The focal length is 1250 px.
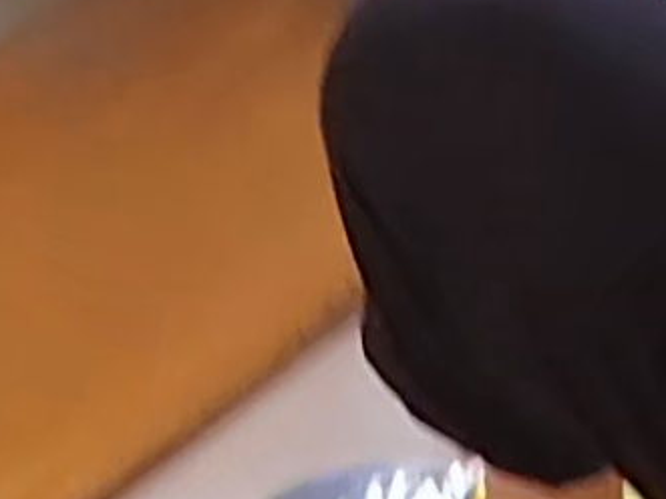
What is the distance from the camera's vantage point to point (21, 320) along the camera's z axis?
878 millimetres

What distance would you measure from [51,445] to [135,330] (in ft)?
0.340

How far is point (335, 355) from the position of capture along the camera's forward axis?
824 mm

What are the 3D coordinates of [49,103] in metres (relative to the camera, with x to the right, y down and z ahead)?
(-0.220, -0.113, 0.975)

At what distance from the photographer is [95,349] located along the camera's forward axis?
2.888ft

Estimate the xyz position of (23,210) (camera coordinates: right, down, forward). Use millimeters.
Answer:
(-229, -29, 930)

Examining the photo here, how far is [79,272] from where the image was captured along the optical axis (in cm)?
90.2

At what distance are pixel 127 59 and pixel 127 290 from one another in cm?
20.4

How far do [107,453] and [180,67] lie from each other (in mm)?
324

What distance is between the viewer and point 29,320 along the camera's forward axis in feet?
2.881

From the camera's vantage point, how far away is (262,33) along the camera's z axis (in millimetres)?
1016

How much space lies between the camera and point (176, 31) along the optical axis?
3.314 feet

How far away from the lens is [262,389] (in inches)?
33.18

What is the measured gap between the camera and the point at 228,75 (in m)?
0.999

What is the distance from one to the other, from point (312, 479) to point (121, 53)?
405mm

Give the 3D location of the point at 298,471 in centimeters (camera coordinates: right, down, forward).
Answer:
(-2.2, 14.3, 79.9)
